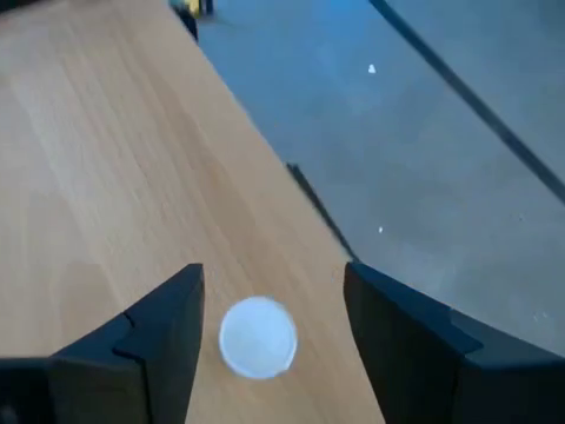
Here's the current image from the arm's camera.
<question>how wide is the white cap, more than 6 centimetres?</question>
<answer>No</answer>
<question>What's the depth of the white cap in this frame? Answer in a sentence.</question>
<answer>The distance from the camera to the white cap is 12.7 centimetres.</answer>
